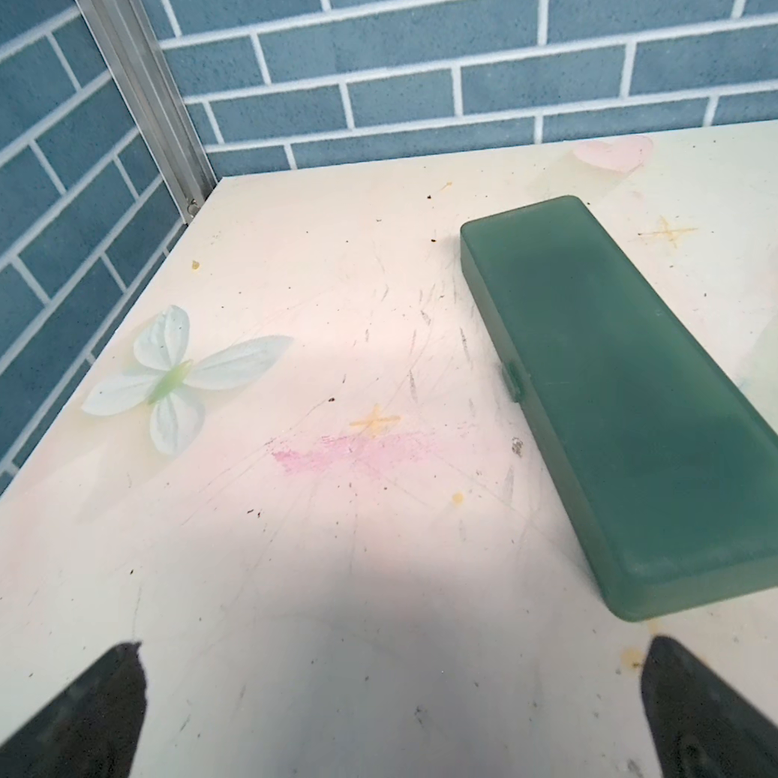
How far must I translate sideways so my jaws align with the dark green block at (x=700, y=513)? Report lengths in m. Right 0.097 m.
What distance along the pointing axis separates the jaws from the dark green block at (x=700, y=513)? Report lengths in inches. 2.2 in.
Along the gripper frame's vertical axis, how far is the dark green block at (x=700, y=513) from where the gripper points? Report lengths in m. Down 0.021 m.
